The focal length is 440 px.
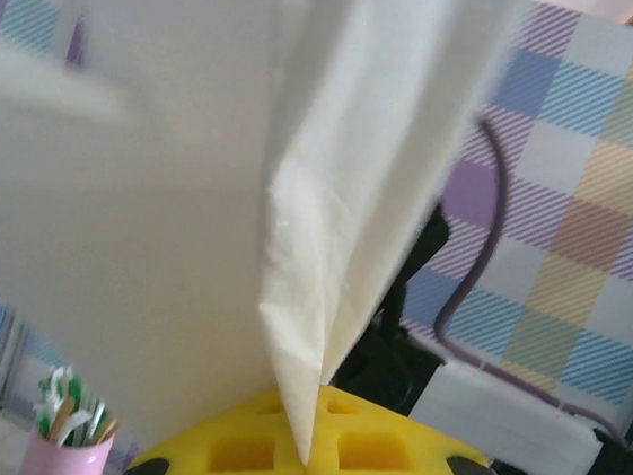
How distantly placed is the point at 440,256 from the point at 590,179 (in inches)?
9.55

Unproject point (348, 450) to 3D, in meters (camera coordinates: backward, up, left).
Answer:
(-0.070, -0.034, -0.005)

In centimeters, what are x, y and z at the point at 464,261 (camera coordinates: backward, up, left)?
(-67.5, -3.6, -22.3)

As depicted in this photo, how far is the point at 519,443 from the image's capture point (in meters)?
0.33

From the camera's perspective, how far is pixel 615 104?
25.49 inches

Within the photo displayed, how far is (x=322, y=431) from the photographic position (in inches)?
2.76

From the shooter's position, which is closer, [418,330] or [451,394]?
[451,394]

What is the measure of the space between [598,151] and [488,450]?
518mm

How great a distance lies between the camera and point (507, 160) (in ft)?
2.20

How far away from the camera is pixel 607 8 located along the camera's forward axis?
7.080 feet

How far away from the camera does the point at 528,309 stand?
679 mm

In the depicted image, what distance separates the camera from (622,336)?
665 mm

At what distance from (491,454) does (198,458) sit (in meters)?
0.33

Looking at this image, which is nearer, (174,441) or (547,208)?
(174,441)

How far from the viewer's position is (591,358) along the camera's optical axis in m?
0.67

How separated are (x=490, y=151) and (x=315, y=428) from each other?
0.66 metres

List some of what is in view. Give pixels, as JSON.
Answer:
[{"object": "paper", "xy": [173, 196]}]

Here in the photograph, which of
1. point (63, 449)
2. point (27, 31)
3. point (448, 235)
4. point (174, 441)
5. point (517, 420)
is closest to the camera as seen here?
point (174, 441)
